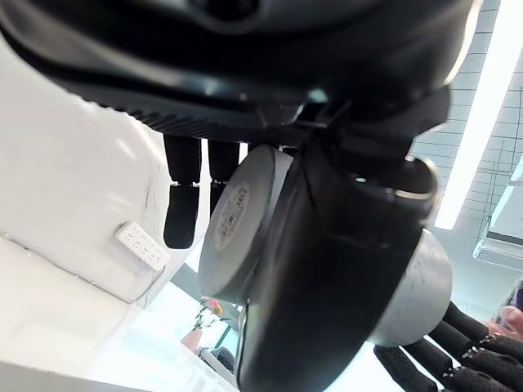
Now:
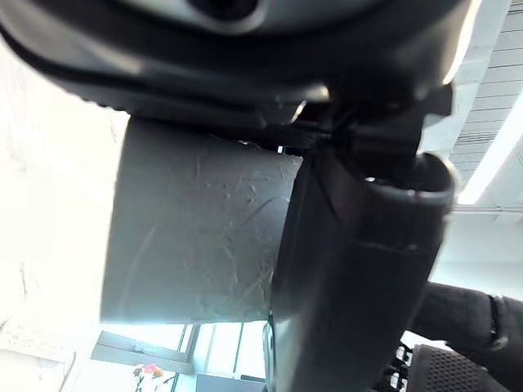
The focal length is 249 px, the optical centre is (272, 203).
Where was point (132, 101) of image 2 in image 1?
on the gripper
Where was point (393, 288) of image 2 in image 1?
on the gripper
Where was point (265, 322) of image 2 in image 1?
on the gripper
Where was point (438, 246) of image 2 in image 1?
on the gripper
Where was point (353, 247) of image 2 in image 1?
on the gripper
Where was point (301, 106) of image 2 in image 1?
on the gripper
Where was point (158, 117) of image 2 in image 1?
on the gripper
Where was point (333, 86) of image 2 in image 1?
on the gripper
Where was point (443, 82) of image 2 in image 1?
on the gripper
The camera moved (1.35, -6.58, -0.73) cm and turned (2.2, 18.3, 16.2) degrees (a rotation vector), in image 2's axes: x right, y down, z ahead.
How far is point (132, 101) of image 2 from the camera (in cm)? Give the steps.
In image 1: it moves with the camera, so can't triangulate
Estimated depth ~ 5.7 cm
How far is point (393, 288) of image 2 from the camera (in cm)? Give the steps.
In image 1: it moves with the camera, so can't triangulate
Estimated depth ~ 5.0 cm
